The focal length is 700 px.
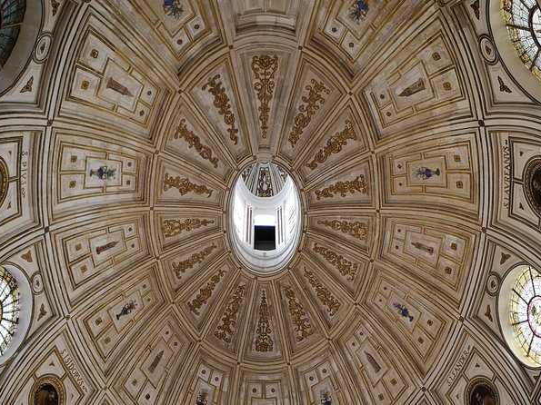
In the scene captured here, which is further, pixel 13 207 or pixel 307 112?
pixel 307 112

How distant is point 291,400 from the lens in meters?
29.0

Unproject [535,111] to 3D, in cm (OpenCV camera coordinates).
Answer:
(719, -247, 1903)

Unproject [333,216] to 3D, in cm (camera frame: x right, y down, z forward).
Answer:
(250, 56, 2793)

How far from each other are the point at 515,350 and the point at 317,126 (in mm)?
10509

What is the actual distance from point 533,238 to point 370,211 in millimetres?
7138

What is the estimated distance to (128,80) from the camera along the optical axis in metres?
23.3

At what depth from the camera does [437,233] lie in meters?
25.1

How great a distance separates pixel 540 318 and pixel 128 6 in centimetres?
1600

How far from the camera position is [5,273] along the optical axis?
2209 centimetres

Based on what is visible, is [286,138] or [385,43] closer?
[385,43]

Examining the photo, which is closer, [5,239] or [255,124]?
[5,239]

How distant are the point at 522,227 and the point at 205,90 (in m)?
11.8

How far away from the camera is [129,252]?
26.4 meters

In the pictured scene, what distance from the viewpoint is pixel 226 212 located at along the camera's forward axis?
2835 centimetres

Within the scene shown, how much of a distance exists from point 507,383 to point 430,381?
364 centimetres

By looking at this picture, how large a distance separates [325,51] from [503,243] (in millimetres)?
8680

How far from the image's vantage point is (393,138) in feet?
81.5

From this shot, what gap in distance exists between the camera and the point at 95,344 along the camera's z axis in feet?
83.5

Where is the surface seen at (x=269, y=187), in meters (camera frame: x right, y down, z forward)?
(-0.05, -0.75, 34.91)

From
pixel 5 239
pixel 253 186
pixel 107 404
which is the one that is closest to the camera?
pixel 5 239

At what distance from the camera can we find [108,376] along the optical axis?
25.8 m

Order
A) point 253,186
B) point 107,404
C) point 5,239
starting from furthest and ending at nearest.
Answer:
point 253,186 → point 107,404 → point 5,239
